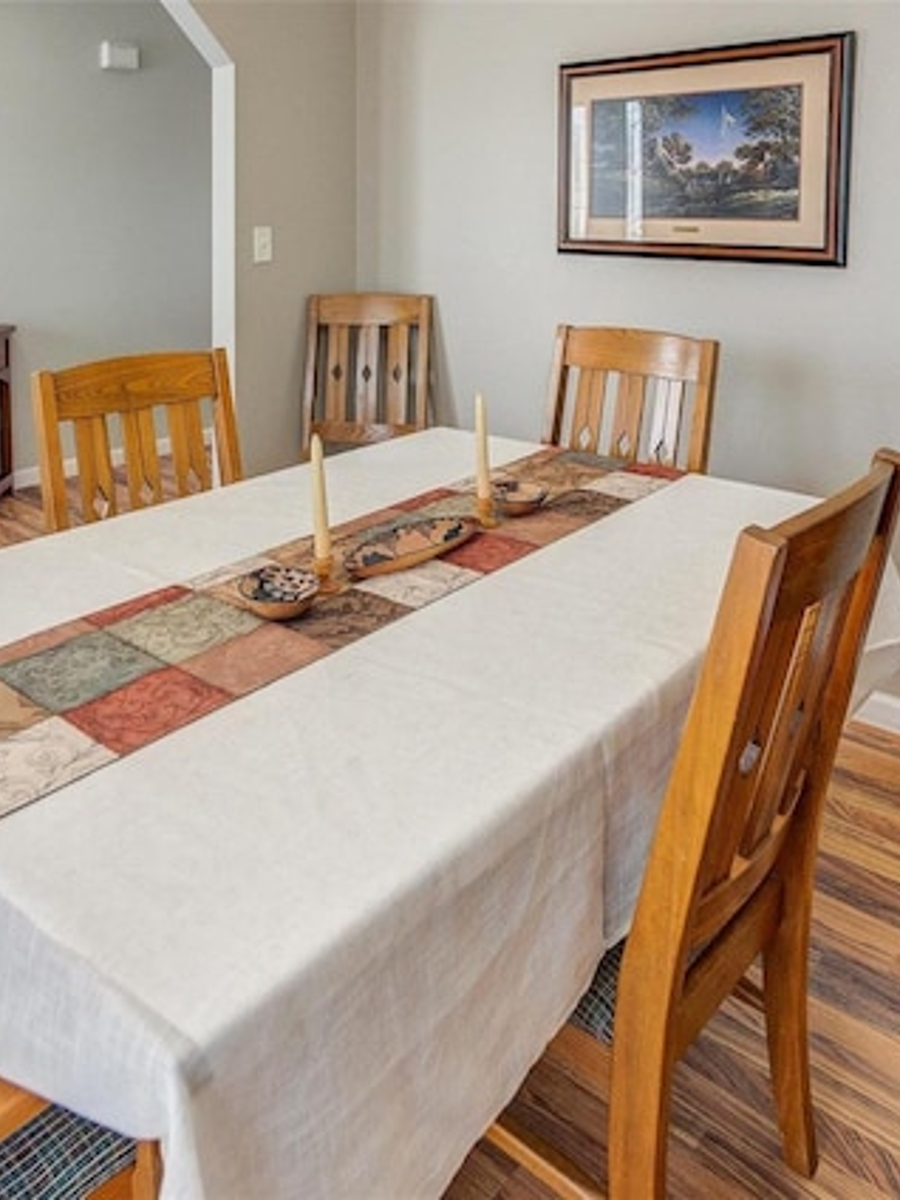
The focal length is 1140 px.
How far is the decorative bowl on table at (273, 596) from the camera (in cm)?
154.1
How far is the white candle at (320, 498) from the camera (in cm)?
162.3
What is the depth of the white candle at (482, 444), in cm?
192.1
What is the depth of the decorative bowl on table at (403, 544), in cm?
177.8
